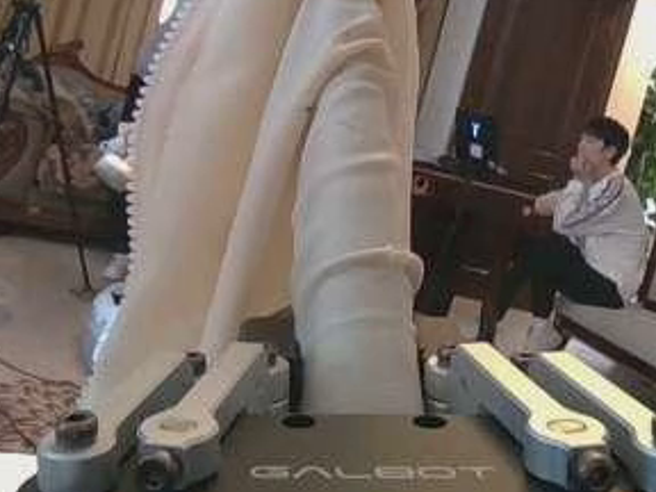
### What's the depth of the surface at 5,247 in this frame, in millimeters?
Approximately 3534 mm

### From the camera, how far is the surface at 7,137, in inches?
Approximately 139.6 in

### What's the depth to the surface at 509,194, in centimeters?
Approximately 367.2 cm

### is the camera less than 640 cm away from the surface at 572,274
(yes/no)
Yes

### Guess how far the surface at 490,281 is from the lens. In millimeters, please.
Approximately 3984 mm

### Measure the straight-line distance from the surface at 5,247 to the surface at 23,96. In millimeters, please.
Approximately 609 mm

